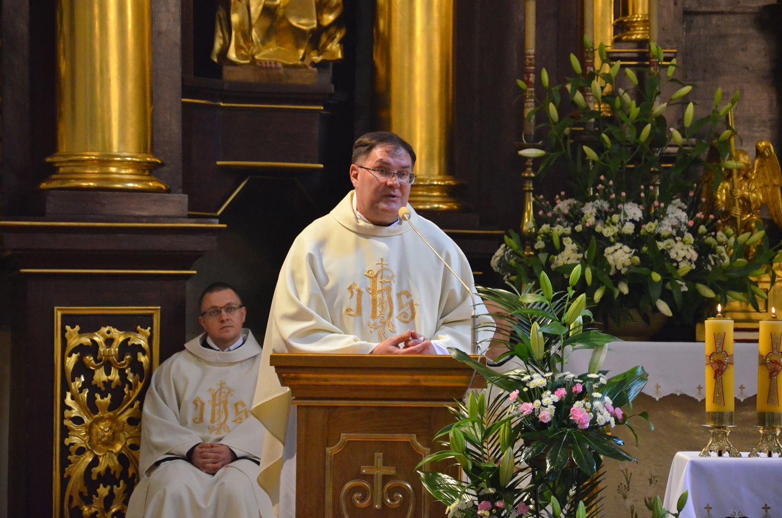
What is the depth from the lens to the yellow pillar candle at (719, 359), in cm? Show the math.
Opposite edges: (719, 304), (720, 412)
True size across the view ≈ 29.8 cm
Size in the image = √((720 − 719)² + (412 − 304)²) = 108 px
Focal length ≈ 2370 px
Distance from the camera = focal length × true size ÷ size in the image = 2370 × 29.8 ÷ 108 = 653.9 cm
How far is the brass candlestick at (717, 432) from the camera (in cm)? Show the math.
Opposite edges: (720, 412), (720, 456)
True size across the view ≈ 12.5 cm
Size in the image = 456 − 412 = 44 px
Distance from the camera = focal length × true size ÷ size in the image = 2370 × 12.5 ÷ 44 = 673.3 cm
